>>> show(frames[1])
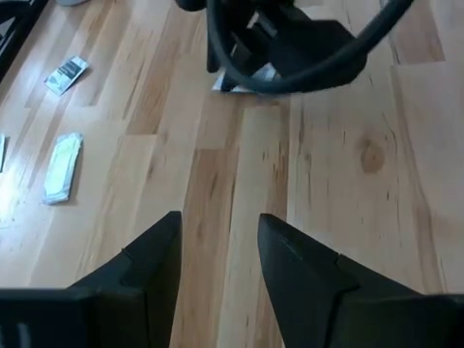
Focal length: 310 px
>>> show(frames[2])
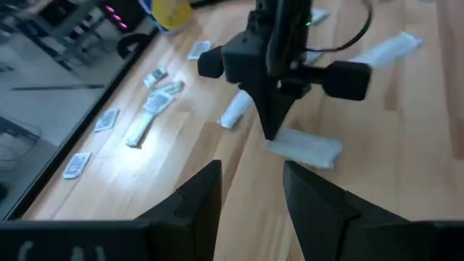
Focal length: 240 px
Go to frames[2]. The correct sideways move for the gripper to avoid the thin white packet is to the left.
